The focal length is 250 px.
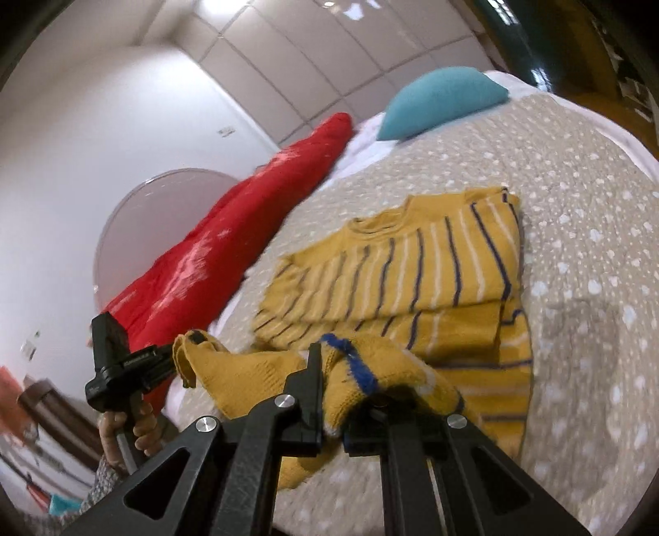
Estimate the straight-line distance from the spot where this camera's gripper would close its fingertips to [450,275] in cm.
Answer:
14.0

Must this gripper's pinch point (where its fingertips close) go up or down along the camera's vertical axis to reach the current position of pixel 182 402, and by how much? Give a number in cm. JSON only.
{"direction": "down", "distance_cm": 24.3}

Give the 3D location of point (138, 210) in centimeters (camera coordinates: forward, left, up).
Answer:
(125.0, 120.5, 45.7)

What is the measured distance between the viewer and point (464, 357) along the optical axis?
0.563 ft

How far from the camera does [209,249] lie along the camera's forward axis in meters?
0.677

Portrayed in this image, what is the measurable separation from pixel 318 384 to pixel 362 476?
0.162 metres

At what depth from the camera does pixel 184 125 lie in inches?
62.72

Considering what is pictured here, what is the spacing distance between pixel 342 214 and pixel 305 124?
204.3 cm

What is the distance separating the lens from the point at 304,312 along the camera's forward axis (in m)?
0.353

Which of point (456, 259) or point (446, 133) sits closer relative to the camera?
point (456, 259)

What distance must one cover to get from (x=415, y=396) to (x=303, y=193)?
861 millimetres

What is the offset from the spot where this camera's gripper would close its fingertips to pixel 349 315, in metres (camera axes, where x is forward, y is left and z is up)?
(0.141, -0.024, 0.000)

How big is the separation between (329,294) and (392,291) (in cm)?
10.6

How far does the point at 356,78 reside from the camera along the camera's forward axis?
1.612 meters

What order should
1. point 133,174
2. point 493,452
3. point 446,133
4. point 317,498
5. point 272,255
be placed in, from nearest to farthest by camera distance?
point 493,452
point 317,498
point 446,133
point 272,255
point 133,174

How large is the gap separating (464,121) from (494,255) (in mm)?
540

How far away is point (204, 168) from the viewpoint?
1639 mm

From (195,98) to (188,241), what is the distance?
5.529 ft

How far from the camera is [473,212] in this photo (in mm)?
244

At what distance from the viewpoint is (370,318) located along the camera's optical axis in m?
0.246

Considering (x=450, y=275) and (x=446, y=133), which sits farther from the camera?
(x=446, y=133)

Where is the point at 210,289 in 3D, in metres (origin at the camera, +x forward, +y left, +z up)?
(0.648, 0.320, -0.022)

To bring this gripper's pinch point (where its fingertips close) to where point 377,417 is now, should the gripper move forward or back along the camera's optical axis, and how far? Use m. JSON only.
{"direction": "back", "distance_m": 0.056}

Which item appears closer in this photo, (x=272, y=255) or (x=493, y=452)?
(x=493, y=452)

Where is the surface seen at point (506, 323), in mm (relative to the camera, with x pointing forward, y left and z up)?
(166, -147, -34)

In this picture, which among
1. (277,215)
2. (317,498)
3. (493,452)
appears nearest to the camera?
(493,452)

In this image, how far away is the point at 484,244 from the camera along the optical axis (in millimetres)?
208
